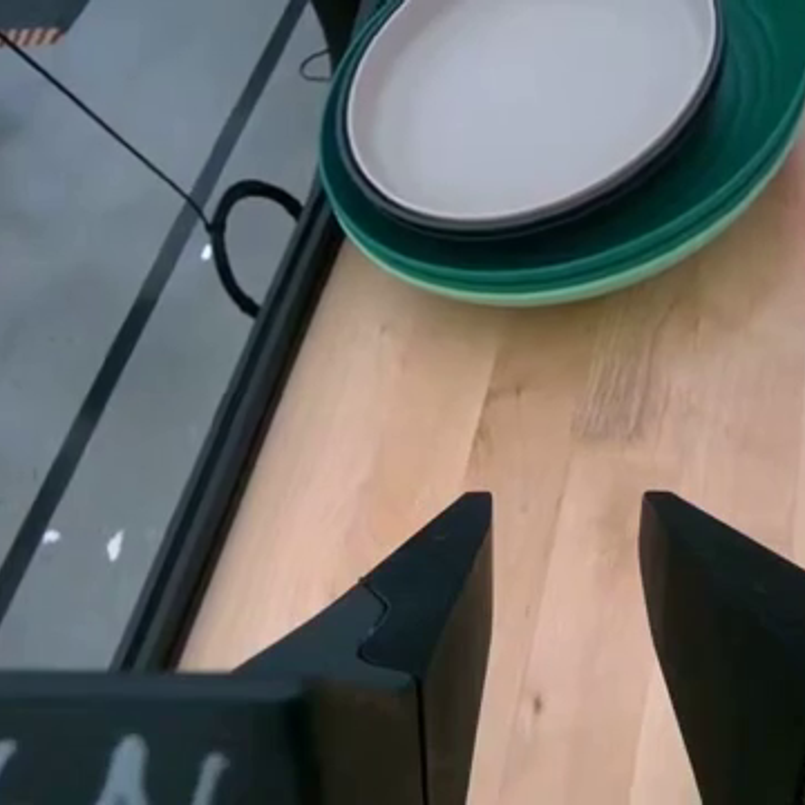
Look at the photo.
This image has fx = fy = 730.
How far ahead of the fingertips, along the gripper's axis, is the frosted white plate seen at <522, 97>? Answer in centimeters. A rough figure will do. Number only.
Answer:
31
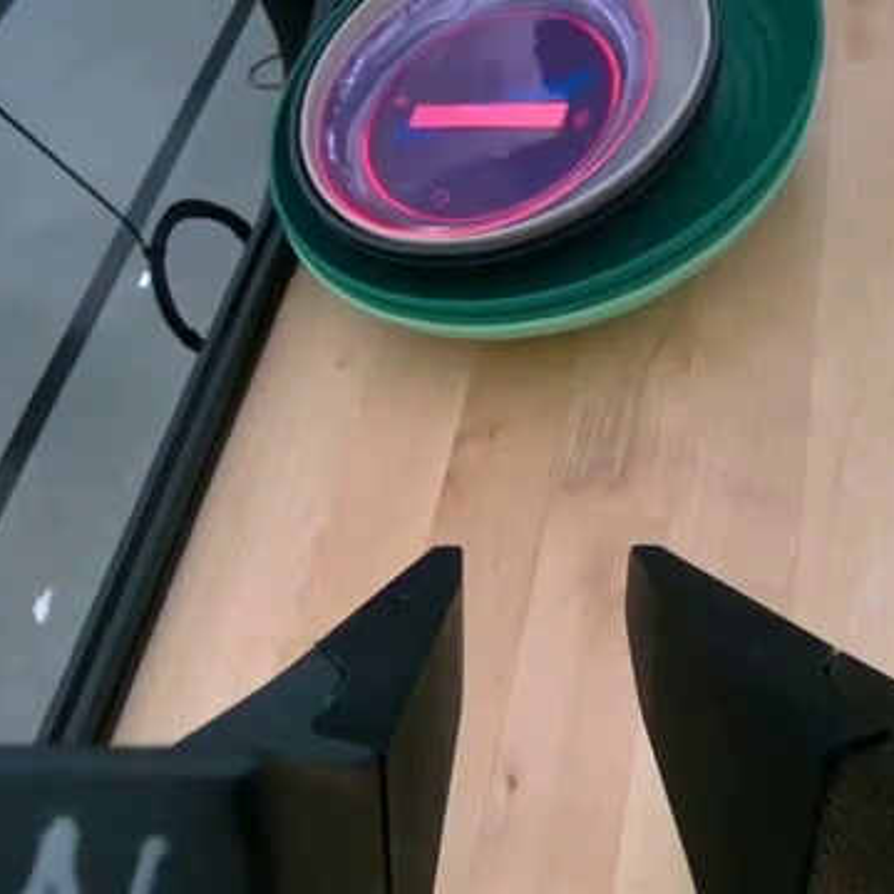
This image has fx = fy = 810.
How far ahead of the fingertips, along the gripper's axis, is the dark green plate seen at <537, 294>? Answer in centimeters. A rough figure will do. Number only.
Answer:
23
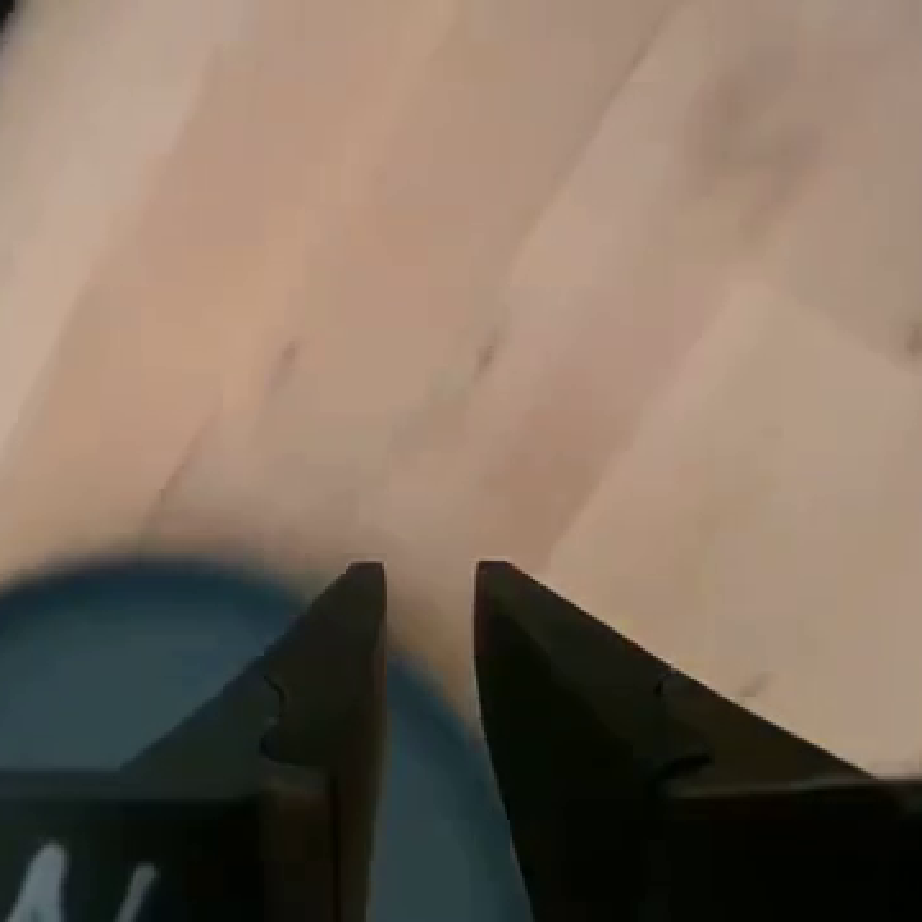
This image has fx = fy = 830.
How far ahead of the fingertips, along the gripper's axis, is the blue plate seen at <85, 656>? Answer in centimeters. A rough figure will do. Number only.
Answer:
10
